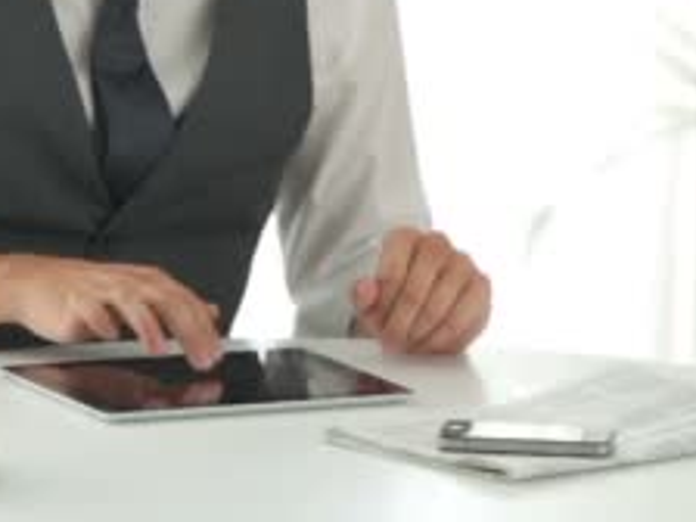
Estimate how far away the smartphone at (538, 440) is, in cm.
288.3
